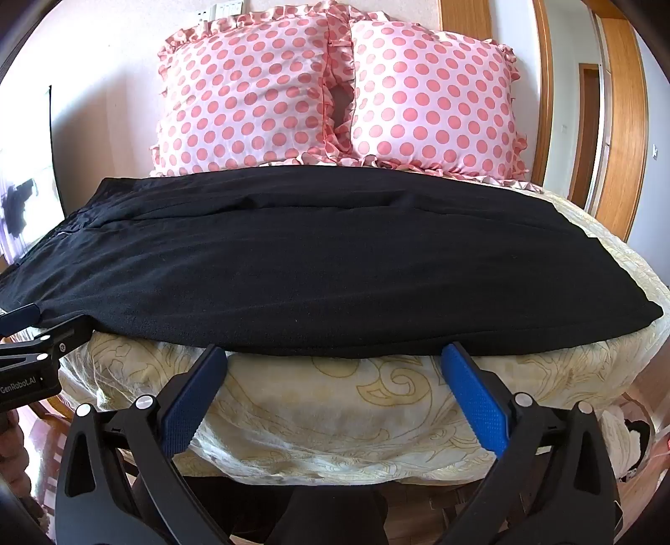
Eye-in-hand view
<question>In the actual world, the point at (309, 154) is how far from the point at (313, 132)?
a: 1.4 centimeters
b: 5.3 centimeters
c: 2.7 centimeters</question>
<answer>b</answer>
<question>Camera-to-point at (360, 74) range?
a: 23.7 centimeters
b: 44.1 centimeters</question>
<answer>b</answer>
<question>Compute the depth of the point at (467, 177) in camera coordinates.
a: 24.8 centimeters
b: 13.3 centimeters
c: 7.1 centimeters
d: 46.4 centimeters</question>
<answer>d</answer>
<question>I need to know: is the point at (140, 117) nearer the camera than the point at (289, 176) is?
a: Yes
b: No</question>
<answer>b</answer>
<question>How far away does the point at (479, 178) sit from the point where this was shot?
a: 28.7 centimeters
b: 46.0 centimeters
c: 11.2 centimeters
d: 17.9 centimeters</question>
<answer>b</answer>
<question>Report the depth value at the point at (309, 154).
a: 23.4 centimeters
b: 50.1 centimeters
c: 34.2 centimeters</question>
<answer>b</answer>
